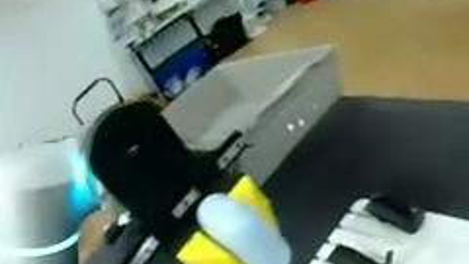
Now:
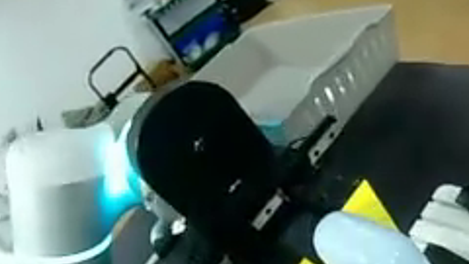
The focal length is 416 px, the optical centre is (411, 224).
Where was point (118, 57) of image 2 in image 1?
[101, 88]
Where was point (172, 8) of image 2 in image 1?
[155, 42]
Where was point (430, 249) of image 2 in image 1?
[339, 249]
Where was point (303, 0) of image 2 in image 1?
[283, 37]
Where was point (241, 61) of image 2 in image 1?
[207, 95]
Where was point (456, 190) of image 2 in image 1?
[365, 201]
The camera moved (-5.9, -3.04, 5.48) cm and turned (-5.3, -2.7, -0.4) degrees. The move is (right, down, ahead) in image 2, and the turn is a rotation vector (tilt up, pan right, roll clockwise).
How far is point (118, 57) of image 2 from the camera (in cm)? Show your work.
Match in image 1: (101, 88)
Lens distortion: too large to triangulate
Depth by eye: about 306.6 cm
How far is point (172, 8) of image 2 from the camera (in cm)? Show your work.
Match in image 1: (155, 42)
Lens distortion: too large to triangulate
Depth by eye: about 327.5 cm
